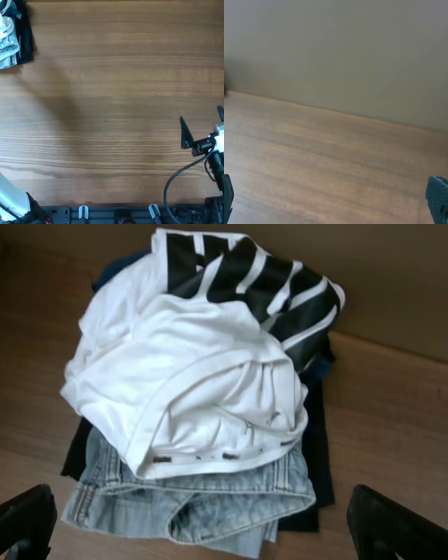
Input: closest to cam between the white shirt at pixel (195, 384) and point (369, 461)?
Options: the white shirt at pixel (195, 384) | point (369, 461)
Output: the white shirt at pixel (195, 384)
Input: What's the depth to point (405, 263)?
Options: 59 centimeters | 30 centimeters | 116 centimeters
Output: 30 centimeters
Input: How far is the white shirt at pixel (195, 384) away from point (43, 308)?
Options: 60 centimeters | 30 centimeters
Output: 30 centimeters
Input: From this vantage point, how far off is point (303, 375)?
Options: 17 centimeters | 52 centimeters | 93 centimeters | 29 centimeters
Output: 29 centimeters
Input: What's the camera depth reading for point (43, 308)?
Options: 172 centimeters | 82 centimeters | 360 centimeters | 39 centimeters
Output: 39 centimeters
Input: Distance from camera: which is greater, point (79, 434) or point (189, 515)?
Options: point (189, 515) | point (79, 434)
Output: point (79, 434)
